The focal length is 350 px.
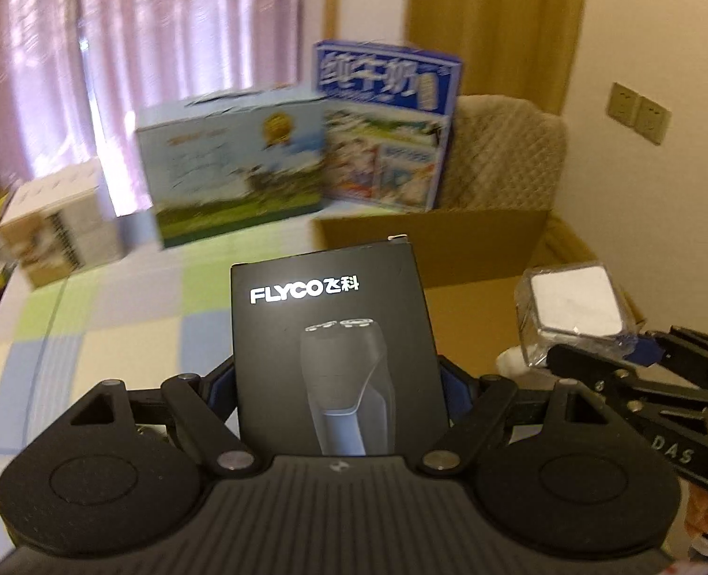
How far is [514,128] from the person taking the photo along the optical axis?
67.7 cm

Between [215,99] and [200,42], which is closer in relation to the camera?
[215,99]

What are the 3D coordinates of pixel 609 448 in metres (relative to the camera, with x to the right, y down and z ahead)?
(0.056, 0.035, 0.055)

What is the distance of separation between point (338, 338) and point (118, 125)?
1471mm

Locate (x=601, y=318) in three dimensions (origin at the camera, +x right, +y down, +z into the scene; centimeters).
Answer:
(14.3, 1.9, 16.5)

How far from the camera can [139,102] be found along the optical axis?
104.5cm

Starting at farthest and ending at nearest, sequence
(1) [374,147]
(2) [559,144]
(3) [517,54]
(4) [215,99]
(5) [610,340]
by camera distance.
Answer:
(2) [559,144]
(3) [517,54]
(1) [374,147]
(4) [215,99]
(5) [610,340]

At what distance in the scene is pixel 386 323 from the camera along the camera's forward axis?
5.13 inches

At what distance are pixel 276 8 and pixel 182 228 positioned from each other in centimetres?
103.7

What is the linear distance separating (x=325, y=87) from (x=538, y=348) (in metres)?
0.495

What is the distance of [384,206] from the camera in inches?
24.51

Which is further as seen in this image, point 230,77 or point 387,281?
point 230,77

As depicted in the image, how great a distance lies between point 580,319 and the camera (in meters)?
0.170

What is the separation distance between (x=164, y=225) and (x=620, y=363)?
0.548 metres

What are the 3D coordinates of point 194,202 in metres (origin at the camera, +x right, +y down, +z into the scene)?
(-0.233, -0.124, 0.469)

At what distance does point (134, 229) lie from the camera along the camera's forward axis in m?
0.524

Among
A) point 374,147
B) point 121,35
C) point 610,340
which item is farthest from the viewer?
point 121,35

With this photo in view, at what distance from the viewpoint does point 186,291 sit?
0.442 m

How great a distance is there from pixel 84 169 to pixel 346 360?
0.551m

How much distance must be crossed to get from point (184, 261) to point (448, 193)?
533 mm

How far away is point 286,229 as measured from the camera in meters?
0.556

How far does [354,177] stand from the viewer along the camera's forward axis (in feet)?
1.954

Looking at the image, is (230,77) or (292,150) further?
(230,77)
